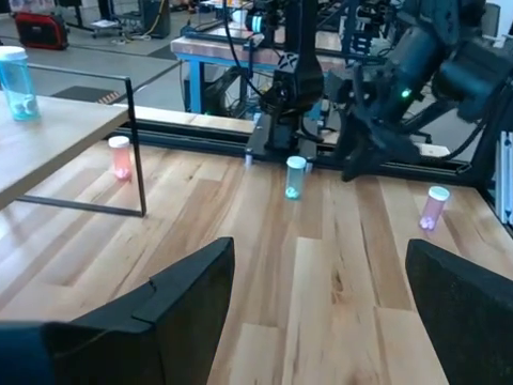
If fog creeps into the image from the top edge, which of the white cap at (0, 52) or the pink bottle at (439, 194) is swallowed first?
a) the white cap
b) the pink bottle
Answer:
a
After a left-right flip of the image, is the pink bottle at (439, 194) to the right or left of the white cap at (0, 52)?
a) left
b) right
Answer:
a
After trading the spots of the pink bottle at (439, 194) and the white cap at (0, 52), which way would the white cap at (0, 52) have moved in the picture, right or left?
a) left
b) right
Answer:
b
